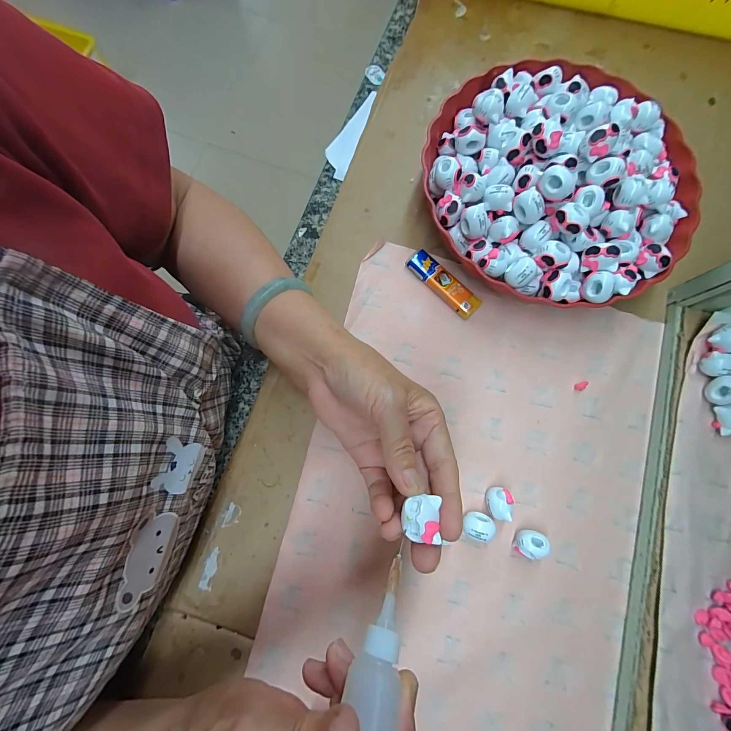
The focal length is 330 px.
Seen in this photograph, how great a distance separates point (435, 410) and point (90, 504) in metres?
0.188

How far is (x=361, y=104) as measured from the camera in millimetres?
365

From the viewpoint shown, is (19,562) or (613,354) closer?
(19,562)

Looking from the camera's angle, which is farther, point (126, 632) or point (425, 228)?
point (425, 228)

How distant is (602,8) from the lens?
0.382 metres

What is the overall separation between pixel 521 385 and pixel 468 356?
55mm

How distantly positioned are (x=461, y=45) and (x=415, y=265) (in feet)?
0.946

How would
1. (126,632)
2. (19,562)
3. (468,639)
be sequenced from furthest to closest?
1. (468,639)
2. (126,632)
3. (19,562)

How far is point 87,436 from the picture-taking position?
0.153 meters

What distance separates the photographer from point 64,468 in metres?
0.142

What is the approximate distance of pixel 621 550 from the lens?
284 mm

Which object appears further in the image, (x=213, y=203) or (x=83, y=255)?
(x=213, y=203)

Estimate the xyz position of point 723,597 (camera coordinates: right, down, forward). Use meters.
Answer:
(0.278, 0.180, 0.256)

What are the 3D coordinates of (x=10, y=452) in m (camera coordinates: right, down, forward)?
(-0.131, 0.032, 0.122)

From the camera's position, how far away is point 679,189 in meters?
0.296

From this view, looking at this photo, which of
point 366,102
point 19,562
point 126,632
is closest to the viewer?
point 19,562

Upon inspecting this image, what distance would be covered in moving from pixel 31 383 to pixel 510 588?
1.121ft

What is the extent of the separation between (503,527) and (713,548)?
0.536ft

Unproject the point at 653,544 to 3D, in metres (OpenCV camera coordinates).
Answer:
(0.237, 0.147, 0.272)

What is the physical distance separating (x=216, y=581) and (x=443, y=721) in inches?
8.08

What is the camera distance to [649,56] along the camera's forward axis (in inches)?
14.85

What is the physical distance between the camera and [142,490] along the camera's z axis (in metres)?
0.179

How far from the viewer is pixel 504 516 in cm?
26.7
